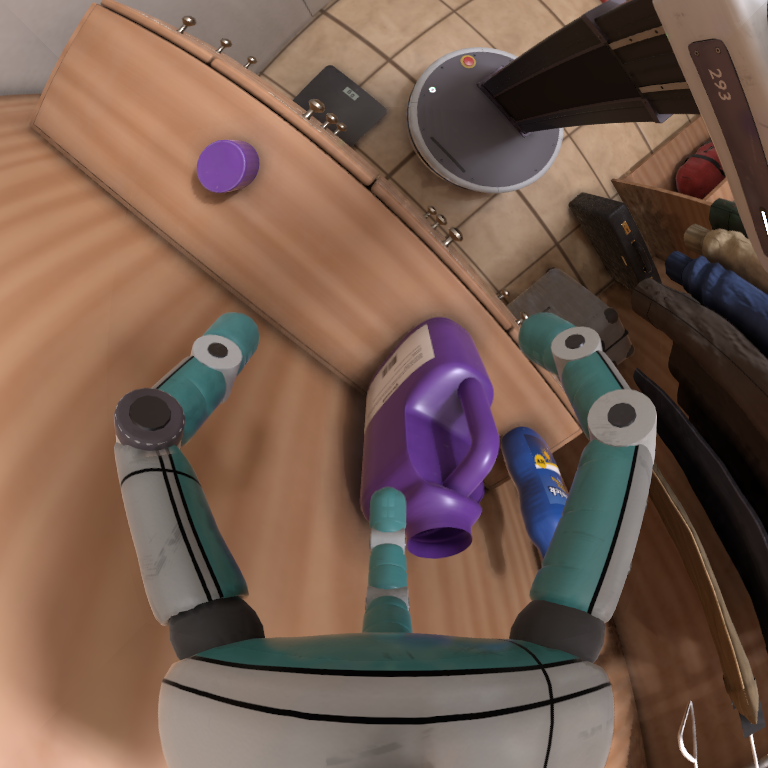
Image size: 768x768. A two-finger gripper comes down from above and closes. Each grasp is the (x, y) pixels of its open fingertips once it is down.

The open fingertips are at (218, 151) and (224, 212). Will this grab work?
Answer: No

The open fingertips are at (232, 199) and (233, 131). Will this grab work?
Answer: Yes

